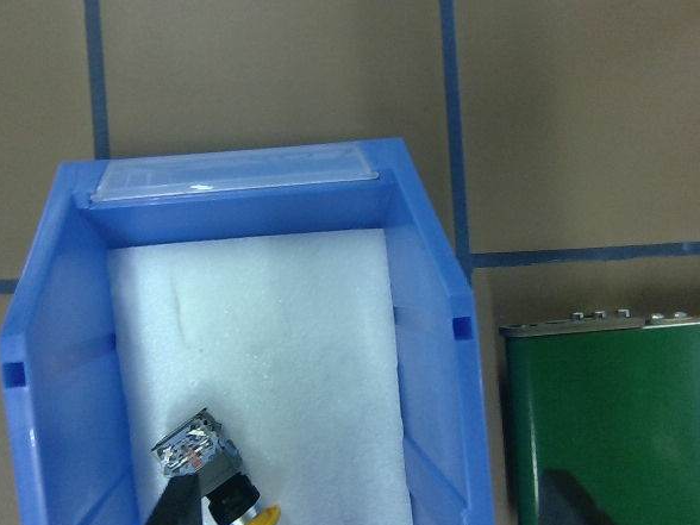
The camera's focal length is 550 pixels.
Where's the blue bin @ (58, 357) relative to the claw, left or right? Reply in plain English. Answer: From the hand's current position, the blue bin @ (58, 357) is to the left.
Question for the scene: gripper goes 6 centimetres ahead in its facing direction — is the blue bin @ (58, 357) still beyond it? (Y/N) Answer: Y.
